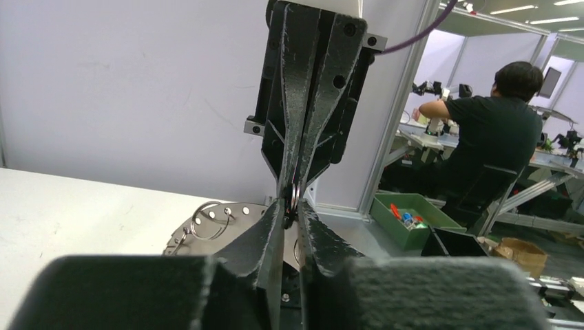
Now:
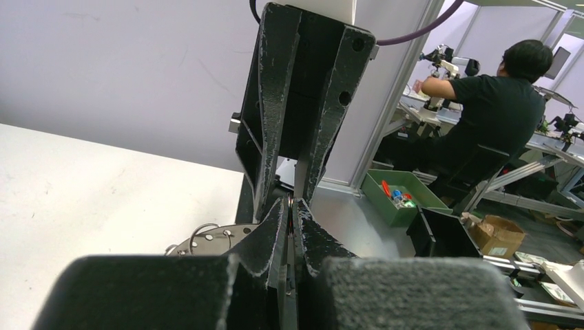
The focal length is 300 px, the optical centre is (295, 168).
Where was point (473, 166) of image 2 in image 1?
[481, 187]
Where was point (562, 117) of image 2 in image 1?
[564, 135]
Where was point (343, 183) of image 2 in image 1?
[352, 209]
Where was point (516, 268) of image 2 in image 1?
[543, 286]
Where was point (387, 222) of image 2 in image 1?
[400, 245]
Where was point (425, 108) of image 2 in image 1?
[426, 133]
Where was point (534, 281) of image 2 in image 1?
[564, 300]
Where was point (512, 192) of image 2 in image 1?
[525, 212]
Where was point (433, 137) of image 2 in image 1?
[437, 162]
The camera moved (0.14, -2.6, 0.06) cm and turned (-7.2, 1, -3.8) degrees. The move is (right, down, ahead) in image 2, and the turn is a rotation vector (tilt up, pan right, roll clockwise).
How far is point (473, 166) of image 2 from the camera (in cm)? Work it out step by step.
Match in image 1: (481, 187)
Lens distortion: small
Without the rotation = (481, 187) rotated by (7.2, -1, 3.8) degrees = (473, 161)
Parallax in y = 161 - 166 = -5 px, too small to triangulate
Depth ~ 179.1 cm
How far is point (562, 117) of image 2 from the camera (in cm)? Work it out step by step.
Match in image 1: (564, 135)
Lens distortion: small
Without the rotation = (564, 135) rotated by (7.2, -1, 3.8) degrees = (562, 115)
Parallax in y = 115 - 117 = -2 px, too small to triangulate
Depth ~ 323.9 cm
